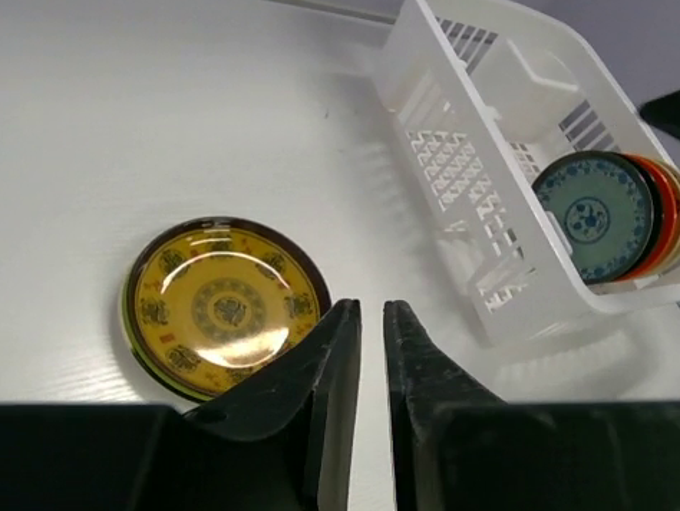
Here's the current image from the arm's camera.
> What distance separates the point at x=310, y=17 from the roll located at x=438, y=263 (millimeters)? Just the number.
no roll in view
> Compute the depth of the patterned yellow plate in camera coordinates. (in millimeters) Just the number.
438
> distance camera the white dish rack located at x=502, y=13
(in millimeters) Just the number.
656
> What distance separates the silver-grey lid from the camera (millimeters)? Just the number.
no silver-grey lid visible
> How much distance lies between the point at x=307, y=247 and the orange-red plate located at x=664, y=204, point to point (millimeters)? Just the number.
372
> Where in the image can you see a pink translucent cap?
not in this picture
